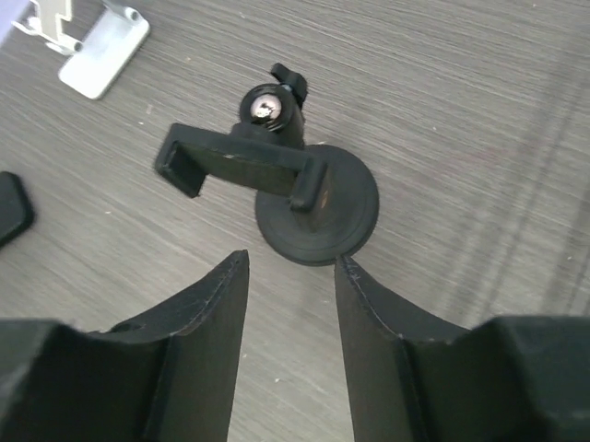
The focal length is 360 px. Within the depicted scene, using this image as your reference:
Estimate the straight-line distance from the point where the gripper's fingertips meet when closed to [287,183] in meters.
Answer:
0.035

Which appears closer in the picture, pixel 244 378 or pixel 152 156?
pixel 244 378

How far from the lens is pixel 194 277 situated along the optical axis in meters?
0.337

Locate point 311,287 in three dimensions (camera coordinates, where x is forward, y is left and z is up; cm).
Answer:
(31.6, -1.3, -5.9)

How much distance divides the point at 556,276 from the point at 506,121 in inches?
5.46

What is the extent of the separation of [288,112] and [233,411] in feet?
0.852

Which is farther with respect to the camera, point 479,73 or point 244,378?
point 479,73

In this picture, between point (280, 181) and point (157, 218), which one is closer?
point (280, 181)

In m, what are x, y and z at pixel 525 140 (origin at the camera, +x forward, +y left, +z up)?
(0.311, -0.199, 0.070)

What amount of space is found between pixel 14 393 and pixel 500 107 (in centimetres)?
37.5

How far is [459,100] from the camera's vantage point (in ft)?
1.079

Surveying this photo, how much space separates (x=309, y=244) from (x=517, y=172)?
18.9 centimetres

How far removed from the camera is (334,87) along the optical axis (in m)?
0.354

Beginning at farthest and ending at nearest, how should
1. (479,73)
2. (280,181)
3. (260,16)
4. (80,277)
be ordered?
(260,16), (80,277), (479,73), (280,181)

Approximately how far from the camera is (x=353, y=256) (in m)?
0.316

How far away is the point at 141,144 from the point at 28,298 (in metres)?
0.195

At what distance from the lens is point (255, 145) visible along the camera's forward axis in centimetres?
14.7

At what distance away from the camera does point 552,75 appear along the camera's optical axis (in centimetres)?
31.9

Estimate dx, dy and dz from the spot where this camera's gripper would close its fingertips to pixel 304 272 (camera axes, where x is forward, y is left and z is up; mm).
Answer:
(171, -10, -28)

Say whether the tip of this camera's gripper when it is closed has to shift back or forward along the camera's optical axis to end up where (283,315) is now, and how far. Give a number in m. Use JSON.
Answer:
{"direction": "forward", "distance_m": 0.166}

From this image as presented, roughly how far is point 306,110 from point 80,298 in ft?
0.952

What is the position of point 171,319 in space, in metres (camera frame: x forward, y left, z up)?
(0.079, 0.028, -0.022)

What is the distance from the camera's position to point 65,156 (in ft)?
1.291

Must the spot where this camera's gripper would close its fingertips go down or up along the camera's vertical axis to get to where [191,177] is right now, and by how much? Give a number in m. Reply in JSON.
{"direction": "up", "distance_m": 0.038}

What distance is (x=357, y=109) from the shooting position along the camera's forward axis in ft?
1.132

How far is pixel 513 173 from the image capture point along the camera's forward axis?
0.307 metres

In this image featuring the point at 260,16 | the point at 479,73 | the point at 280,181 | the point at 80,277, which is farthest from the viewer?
the point at 260,16
